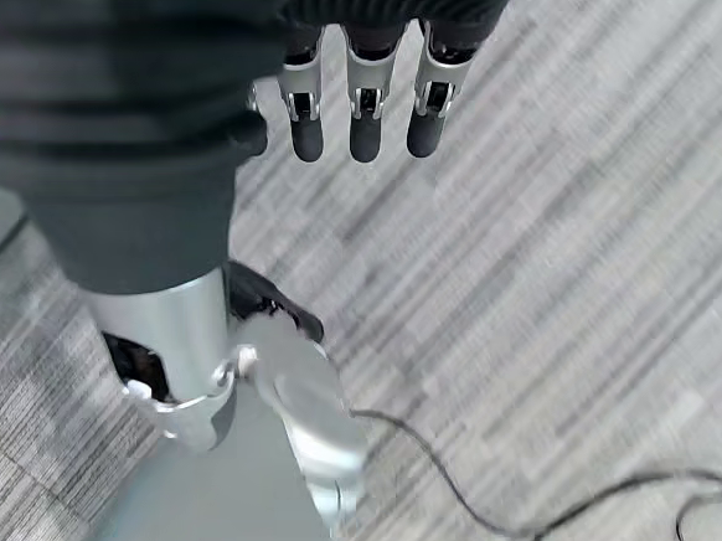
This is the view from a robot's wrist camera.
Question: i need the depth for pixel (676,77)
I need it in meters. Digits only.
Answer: 0.562

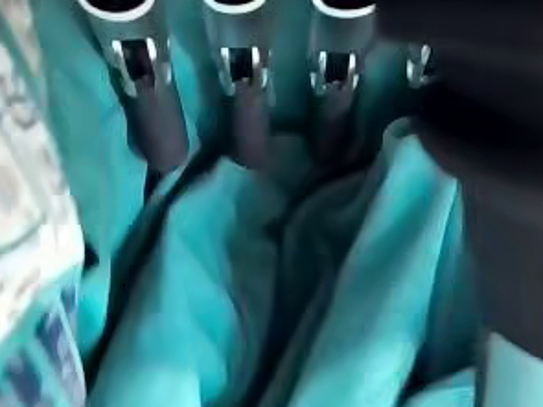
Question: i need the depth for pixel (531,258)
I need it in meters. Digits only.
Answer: 0.061

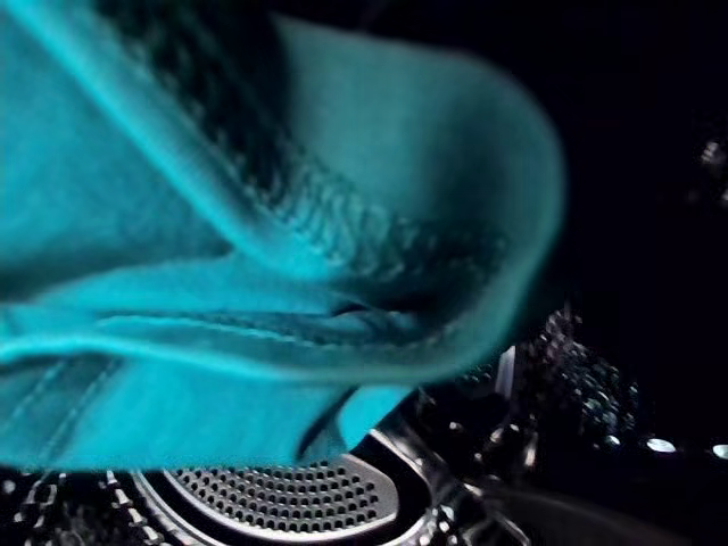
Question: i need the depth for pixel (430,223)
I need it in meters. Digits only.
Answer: 0.060

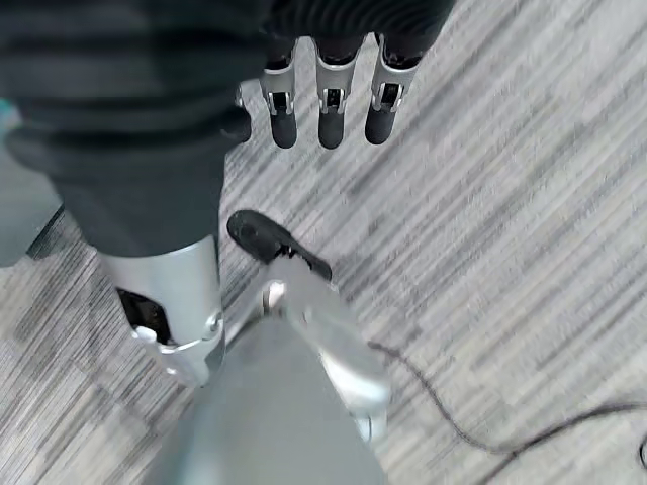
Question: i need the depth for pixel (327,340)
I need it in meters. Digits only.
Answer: 0.236

